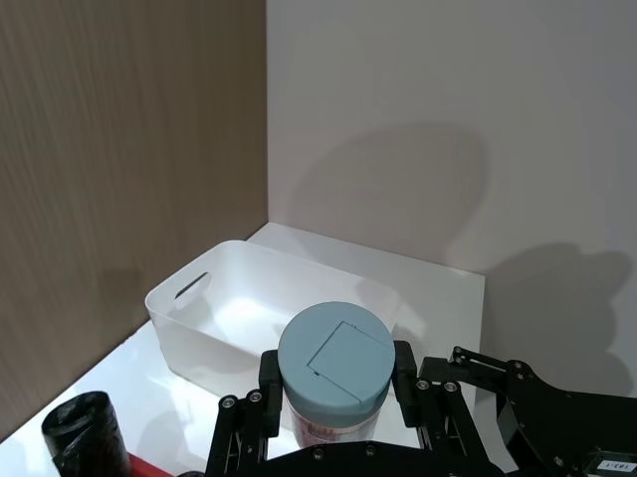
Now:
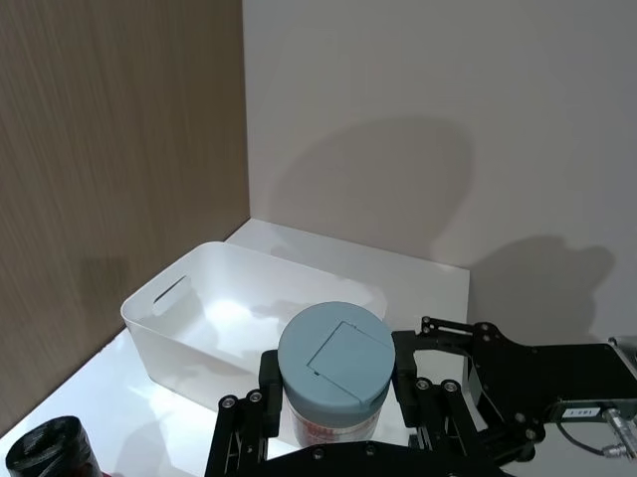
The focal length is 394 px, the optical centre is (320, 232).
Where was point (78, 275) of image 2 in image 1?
[106, 267]
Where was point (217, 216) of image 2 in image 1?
[237, 217]
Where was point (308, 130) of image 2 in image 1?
[327, 136]
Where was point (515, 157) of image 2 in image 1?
[532, 164]
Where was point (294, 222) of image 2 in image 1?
[311, 225]
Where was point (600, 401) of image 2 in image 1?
moved
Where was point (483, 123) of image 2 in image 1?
[500, 130]
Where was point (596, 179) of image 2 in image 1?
[615, 186]
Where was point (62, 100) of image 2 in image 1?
[99, 101]
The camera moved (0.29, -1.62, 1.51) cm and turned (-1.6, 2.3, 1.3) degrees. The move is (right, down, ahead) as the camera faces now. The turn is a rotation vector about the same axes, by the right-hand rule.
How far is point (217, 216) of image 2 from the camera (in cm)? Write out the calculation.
Match in image 1: (237, 217)
Lens distortion: small
With the camera's turn undone = (237, 217) rotated by (1.6, -2.3, -1.3) degrees = (220, 208)
Disparity in y = 208 - 216 = -8 px, too small to triangulate
Depth: about 79.0 cm
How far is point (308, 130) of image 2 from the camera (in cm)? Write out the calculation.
Match in image 1: (327, 136)
Lens distortion: small
With the camera's turn undone = (327, 136) rotated by (1.6, -2.3, -1.3) degrees = (309, 124)
Disparity in y = 124 - 130 = -6 px, too small to triangulate
Depth: about 76.3 cm
